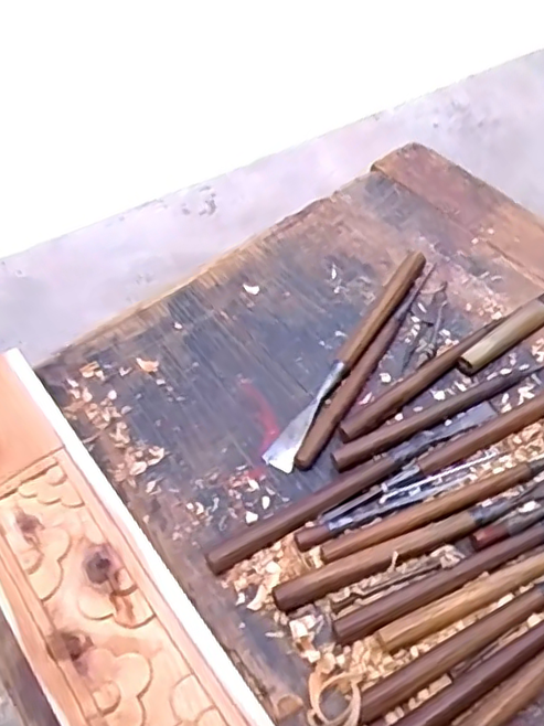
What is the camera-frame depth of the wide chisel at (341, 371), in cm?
61.0
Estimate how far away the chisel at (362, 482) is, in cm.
52.6
